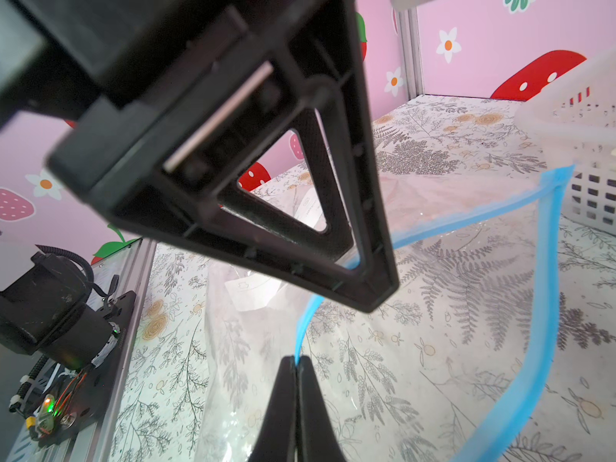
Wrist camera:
[request] Distance of the spot at (134, 434) from the lens?
[a] 40 cm
[b] 25 cm
[reply] [b]
[request] Distance of the spot at (246, 357) from the lens?
[a] 13 cm
[b] 6 cm
[c] 59 cm
[d] 27 cm
[reply] [d]
[request] Distance of the spot at (480, 56) from the lens?
[a] 52 cm
[b] 107 cm
[c] 25 cm
[d] 219 cm
[reply] [a]
[request] Distance of the spot at (154, 300) from the lens?
[a] 20 cm
[b] 41 cm
[reply] [b]
[request] Distance of the spot at (471, 407) from the lens?
[a] 10 cm
[b] 34 cm
[c] 5 cm
[d] 18 cm
[reply] [d]
[request] Distance of the spot at (419, 104) from the lens?
[a] 117 cm
[b] 31 cm
[c] 227 cm
[d] 61 cm
[reply] [d]
[request] What is the true 3D distance from the spot at (480, 56) to the spot at (134, 434)?
[a] 77 cm
[b] 111 cm
[reply] [a]
